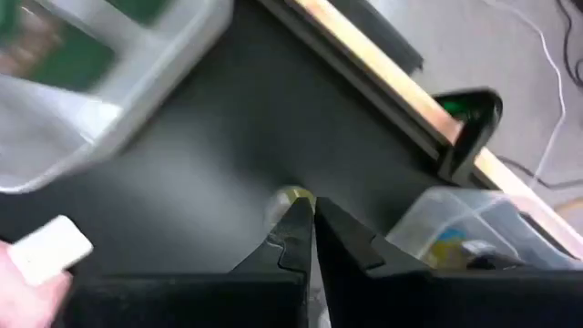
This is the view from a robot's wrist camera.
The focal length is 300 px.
Say the depth of pixel (223, 21).
a: 219 mm
b: 27 mm
c: 109 mm
d: 54 mm
a
Quick one: depth of pixel (320, 309)?
a: 59 mm
b: 125 mm
c: 553 mm
d: 263 mm
d
camera-to-pixel (269, 80) minus camera-to-pixel (560, 281)?
a: 107 mm
b: 208 mm
c: 406 mm
b
In this picture, how far from the camera is pixel (434, 216)?
a: 24 mm
b: 230 mm
c: 109 mm
d: 51 mm
b
If I drew a straight line from pixel (434, 216) to pixel (223, 21), how long would it be?
a: 149 mm
b: 219 mm
c: 101 mm
d: 321 mm
b
what depth is pixel (28, 108) at
a: 128 mm
b: 225 mm
b
